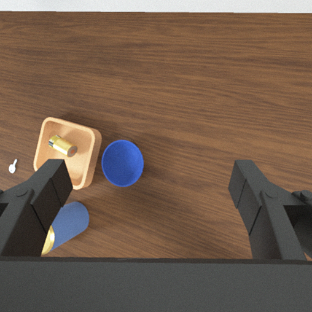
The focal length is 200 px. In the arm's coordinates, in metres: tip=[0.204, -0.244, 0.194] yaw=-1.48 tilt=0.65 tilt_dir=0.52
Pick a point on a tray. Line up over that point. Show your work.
Tray: at (75, 138)
Going straight down, the gripper lands at: (201, 154)
Offset right in the picture ≈ -0.309 m
Offset up in the picture ≈ 0.033 m
Picture right, in the arm's axes = (cos(yaw), sin(yaw)) = (cos(-1.48), sin(-1.48)) = (0.091, -0.996)
Picture up, in the arm's axes = (-sin(yaw), cos(yaw)) = (0.996, 0.091)
Move = offset right * picture right + offset up * picture up = -0.309 * (0.091, -0.996) + 0.033 * (0.996, 0.091) = (0.005, 0.311) m
Target = tip + move = (0.204, -0.244) + (0.005, 0.311) = (0.209, 0.067) m
Distance to move = sqrt(0.005^2 + 0.311^2) = 0.311 m
Lined up before moving (within 0.02 m)? 0.311 >= 0.02, so no
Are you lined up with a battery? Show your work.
Battery: at (62, 146)
Going straight down, the gripper lands at: (201, 154)
Offset right in the picture ≈ -0.316 m
Offset up in the picture ≈ 0.015 m
Picture right, in the arm's axes = (cos(yaw), sin(yaw)) = (cos(-1.48), sin(-1.48)) = (0.091, -0.996)
Picture up, in the arm's axes = (-sin(yaw), cos(yaw)) = (0.996, 0.091)
Move = offset right * picture right + offset up * picture up = -0.316 * (0.091, -0.996) + 0.015 * (0.996, 0.091) = (-0.014, 0.316) m
Target = tip + move = (0.204, -0.244) + (-0.014, 0.316) = (0.190, 0.072) m
Distance to move = sqrt((-0.014)^2 + 0.316^2) = 0.316 m
Lined up (within 0.02 m)? 0.316 >= 0.02, so no
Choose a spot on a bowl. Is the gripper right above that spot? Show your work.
Bowl: at (122, 162)
Going straight down, the gripper lands at: (201, 154)
Offset right in the picture ≈ -0.176 m
Offset up in the picture ≈ -0.022 m
Picture right, in the arm's axes = (cos(yaw), sin(yaw)) = (cos(-1.48), sin(-1.48)) = (0.091, -0.996)
Picture up, in the arm's axes = (-sin(yaw), cos(yaw)) = (0.996, 0.091)
Move = offset right * picture right + offset up * picture up = -0.176 * (0.091, -0.996) + (-0.022) * (0.996, 0.091) = (-0.038, 0.173) m
Target = tip + move = (0.204, -0.244) + (-0.038, 0.173) = (0.166, -0.071) m
Distance to move = sqrt((-0.038)^2 + 0.173^2) = 0.177 m
Lined up (within 0.02 m)? 0.177 >= 0.02, so no
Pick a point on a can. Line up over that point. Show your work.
Can: at (66, 225)
Going straight down, the gripper lands at: (201, 154)
Offset right in the picture ≈ -0.265 m
Offset up in the picture ≈ -0.147 m
Picture right, in the arm's axes = (cos(yaw), sin(yaw)) = (cos(-1.48), sin(-1.48)) = (0.091, -0.996)
Picture up, in the arm's axes = (-sin(yaw), cos(yaw)) = (0.996, 0.091)
Move = offset right * picture right + offset up * picture up = -0.265 * (0.091, -0.996) + (-0.147) * (0.996, 0.091) = (-0.171, 0.251) m
Target = tip + move = (0.204, -0.244) + (-0.171, 0.251) = (0.033, 0.007) m
Distance to move = sqrt((-0.171)^2 + 0.251^2) = 0.304 m
Lined up before moving (within 0.02 m)? 0.304 >= 0.02, so no
